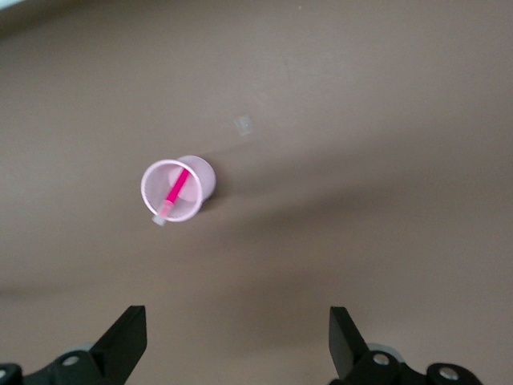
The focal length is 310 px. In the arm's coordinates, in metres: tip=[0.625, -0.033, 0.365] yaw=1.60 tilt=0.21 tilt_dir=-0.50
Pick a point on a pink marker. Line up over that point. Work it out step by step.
Pink marker: pixel (166, 206)
Spot straight below the gripper: (276, 174)
Offset right in the picture ≈ -0.152 m
Offset up in the picture ≈ -0.026 m
Picture right, in the arm's axes = (cos(yaw), sin(yaw)) = (cos(1.60), sin(1.60)) = (-0.029, 1.000)
Picture up, in the arm's axes = (-sin(yaw), cos(yaw)) = (-1.000, -0.029)
Move = offset right * picture right + offset up * picture up = -0.152 * (-0.029, 1.000) + (-0.026) * (-1.000, -0.029) = (0.030, -0.151) m
New position = tip + move = (0.625, -0.033) + (0.030, -0.151) = (0.655, -0.184) m
Length of the move = sqrt(0.030^2 + (-0.151)^2) = 0.154 m
Lined up before the move (within 0.02 m)? 0.154 >= 0.02, so no
